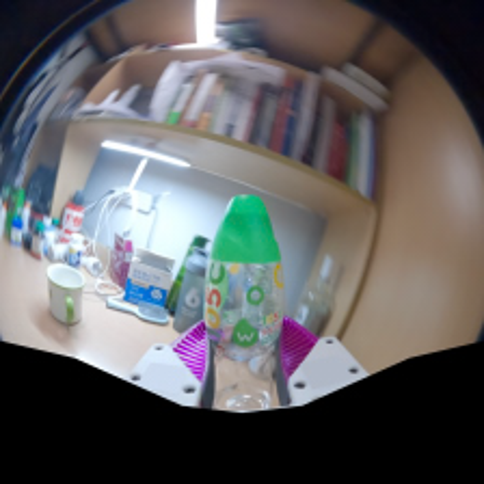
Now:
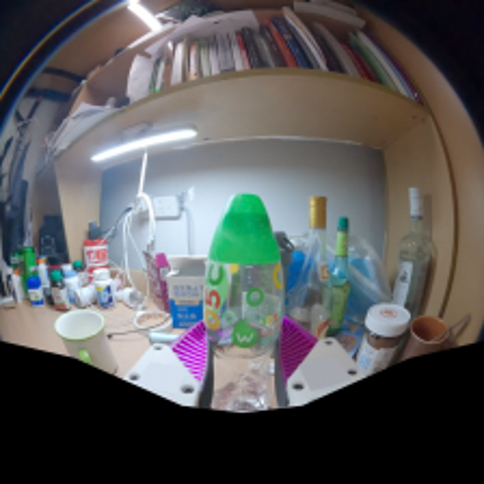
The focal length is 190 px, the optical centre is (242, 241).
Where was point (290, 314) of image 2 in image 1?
hidden
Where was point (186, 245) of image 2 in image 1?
[147, 239]
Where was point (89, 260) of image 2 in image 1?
[67, 221]
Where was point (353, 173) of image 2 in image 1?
[297, 228]
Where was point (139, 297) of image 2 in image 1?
[100, 268]
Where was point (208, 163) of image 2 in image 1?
[187, 179]
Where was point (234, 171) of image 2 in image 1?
[204, 194]
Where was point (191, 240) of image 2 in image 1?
[151, 236]
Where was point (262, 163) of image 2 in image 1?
[228, 196]
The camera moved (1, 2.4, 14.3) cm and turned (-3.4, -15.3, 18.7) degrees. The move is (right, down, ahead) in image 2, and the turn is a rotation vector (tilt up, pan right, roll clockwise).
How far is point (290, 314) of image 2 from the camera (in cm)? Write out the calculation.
Match in image 1: hidden, so can't triangulate
Estimated depth ≈ 28.7 cm
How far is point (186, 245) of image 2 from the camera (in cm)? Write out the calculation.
Match in image 1: (147, 239)
Lens distortion: too large to triangulate
Estimated depth ≈ 62.6 cm
